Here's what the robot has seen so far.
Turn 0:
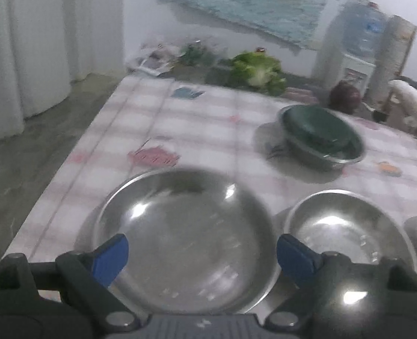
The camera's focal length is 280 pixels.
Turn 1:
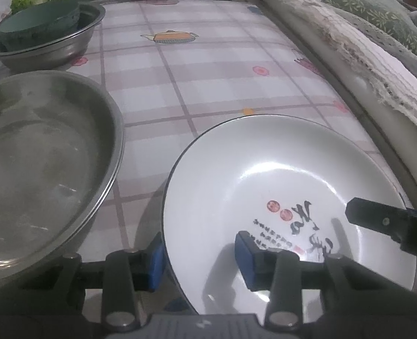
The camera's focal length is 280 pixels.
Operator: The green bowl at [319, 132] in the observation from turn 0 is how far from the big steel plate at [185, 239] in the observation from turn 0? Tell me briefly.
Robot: Roughly 27.7 centimeters in a straight line.
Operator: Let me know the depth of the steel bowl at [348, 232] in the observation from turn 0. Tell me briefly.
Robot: About 34.3 centimeters from the camera.
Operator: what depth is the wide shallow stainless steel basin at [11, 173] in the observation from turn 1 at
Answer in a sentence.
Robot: The camera is 18.5 centimeters from the wide shallow stainless steel basin at [11, 173] in the observation from turn 1.
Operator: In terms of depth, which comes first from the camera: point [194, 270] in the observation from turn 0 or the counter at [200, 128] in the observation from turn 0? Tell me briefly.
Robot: Point [194, 270] in the observation from turn 0 is closest.
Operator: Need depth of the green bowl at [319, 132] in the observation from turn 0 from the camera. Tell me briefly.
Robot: It's 42.7 centimeters away.
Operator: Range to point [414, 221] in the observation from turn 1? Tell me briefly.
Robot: 11.9 centimeters.
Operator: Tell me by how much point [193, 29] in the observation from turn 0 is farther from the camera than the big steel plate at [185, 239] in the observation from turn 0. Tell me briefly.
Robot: Something like 168.2 centimeters.
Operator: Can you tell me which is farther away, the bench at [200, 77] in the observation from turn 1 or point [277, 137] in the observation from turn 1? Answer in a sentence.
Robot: The bench at [200, 77] in the observation from turn 1, it's more distant.
